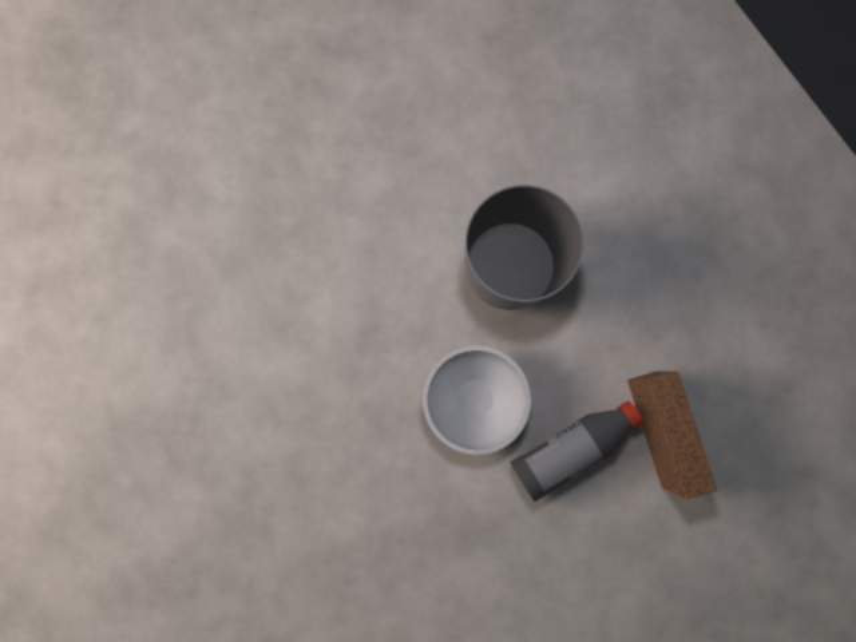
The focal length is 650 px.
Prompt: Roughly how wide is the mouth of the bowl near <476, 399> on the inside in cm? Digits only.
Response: 10.7

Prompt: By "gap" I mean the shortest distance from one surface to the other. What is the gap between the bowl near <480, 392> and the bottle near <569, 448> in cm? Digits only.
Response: 2.3

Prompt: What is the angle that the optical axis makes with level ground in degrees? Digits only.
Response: 85

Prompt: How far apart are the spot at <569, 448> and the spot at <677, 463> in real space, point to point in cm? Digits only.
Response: 10.9

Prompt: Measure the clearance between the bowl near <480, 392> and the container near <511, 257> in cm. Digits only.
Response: 4.7

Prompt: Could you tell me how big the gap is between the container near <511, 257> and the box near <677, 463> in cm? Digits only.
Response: 13.1

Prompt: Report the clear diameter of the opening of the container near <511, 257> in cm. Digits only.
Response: 11.0

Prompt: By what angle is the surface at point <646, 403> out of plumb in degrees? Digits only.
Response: 0

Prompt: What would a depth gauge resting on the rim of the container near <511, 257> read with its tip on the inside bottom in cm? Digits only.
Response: 13.1

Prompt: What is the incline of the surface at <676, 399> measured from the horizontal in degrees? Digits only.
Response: 0

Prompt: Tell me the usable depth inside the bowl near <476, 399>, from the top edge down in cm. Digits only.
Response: 4.3

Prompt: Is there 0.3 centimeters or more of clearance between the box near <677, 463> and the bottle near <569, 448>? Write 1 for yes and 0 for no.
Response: 1

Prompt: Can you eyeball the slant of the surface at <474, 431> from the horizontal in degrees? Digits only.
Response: 42

